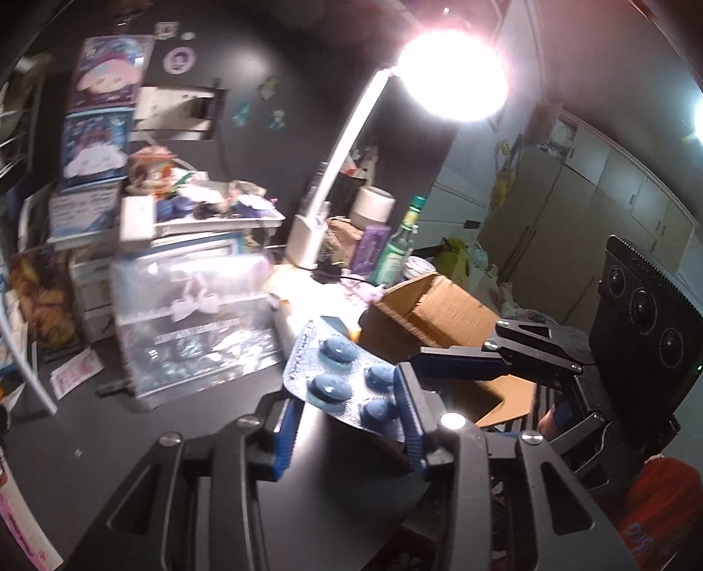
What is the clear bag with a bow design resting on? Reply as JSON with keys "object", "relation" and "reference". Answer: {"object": "clear bag with a bow design", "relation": "on", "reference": "black desk"}
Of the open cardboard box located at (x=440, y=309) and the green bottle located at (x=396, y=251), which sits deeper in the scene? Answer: green bottle
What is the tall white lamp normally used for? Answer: Lighting a desk
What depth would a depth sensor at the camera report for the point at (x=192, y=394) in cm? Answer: 27.0
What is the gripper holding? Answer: The gripper is holding a silver blister pack with blue tablets.
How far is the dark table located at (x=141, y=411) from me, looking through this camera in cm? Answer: 21.7
